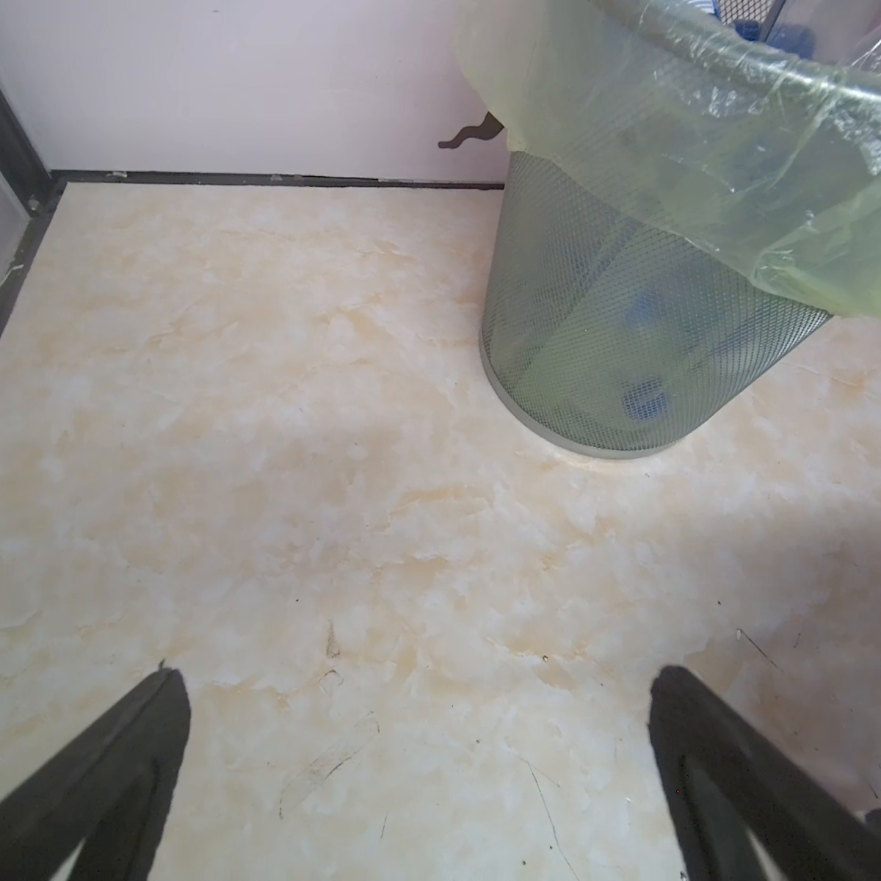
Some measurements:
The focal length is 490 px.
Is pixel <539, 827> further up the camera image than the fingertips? Nope.
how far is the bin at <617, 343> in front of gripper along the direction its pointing Approx. 22.9 centimeters.
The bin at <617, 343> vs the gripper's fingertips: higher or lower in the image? Higher.
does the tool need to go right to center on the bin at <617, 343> Yep.
